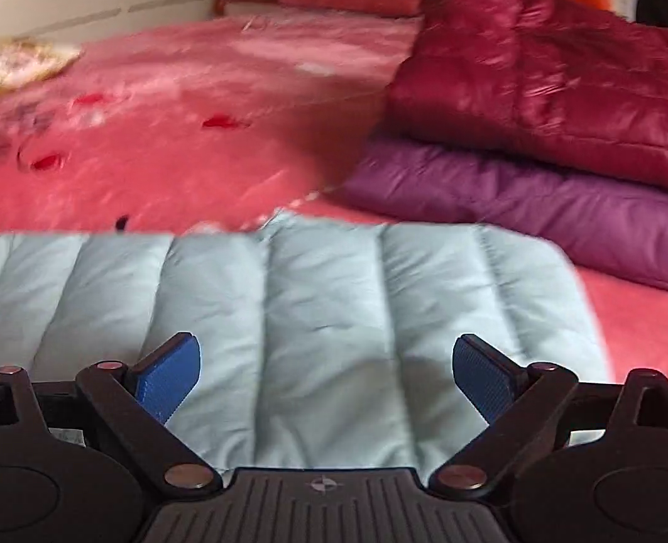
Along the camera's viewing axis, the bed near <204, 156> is 366 mm out.
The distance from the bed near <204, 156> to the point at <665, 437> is 367 mm.
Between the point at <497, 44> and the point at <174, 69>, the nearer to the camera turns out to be the point at <497, 44>.
